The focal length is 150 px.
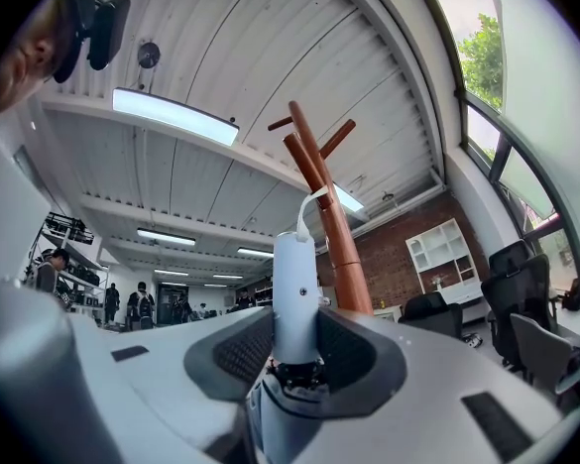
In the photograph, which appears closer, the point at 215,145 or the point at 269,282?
the point at 215,145

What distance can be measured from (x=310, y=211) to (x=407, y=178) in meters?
2.066

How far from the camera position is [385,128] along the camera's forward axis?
1.480m

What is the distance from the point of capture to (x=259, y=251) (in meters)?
3.779

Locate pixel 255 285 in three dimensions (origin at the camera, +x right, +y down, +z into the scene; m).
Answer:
(-1.327, 2.021, 5.450)

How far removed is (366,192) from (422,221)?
4.434 ft

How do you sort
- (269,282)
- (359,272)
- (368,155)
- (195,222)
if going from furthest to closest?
1. (269,282)
2. (195,222)
3. (368,155)
4. (359,272)

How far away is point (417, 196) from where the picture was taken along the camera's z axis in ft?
7.680

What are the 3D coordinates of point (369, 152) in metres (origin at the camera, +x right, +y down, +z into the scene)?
(1.125, -1.144, 1.826)

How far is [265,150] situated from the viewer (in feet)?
5.604

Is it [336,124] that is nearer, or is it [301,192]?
[336,124]

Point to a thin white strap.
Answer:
[301,227]

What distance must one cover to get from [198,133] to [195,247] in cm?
370.4

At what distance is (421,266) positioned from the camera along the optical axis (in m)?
2.132

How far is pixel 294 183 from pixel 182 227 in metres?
2.387

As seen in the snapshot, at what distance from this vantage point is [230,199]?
2.437 meters

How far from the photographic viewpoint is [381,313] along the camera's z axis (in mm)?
2323

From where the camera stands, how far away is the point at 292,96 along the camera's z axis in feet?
3.837
